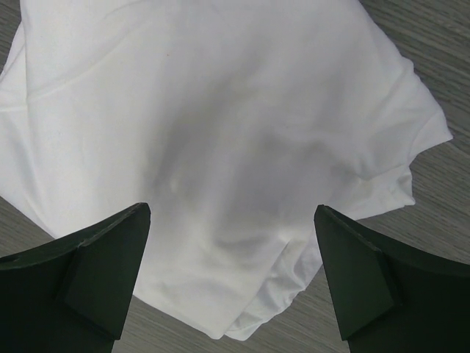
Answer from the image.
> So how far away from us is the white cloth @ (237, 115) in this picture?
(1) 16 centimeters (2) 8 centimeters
1
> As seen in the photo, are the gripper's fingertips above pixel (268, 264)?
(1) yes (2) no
1
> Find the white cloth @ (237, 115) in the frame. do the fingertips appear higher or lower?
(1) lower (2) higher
1
